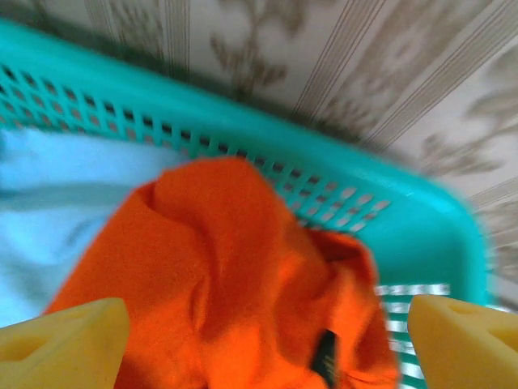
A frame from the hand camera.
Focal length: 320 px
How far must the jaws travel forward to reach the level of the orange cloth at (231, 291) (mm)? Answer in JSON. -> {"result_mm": 25}
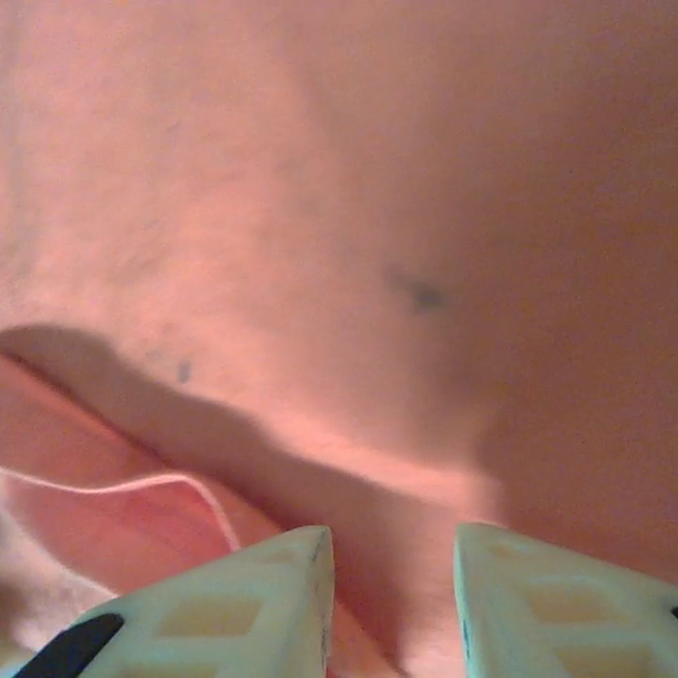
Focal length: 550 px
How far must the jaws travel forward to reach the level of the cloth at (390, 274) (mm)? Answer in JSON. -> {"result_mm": 20}
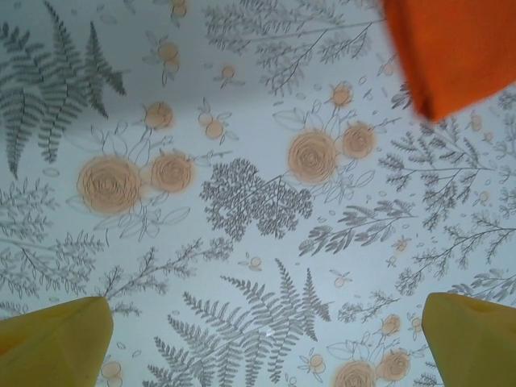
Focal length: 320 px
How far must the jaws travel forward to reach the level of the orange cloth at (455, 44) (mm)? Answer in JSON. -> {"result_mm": 204}
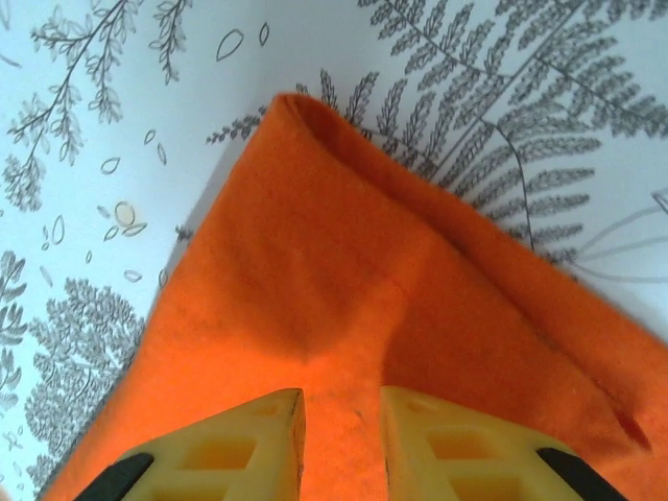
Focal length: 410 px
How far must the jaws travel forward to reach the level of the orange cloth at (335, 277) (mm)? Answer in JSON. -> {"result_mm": 11}
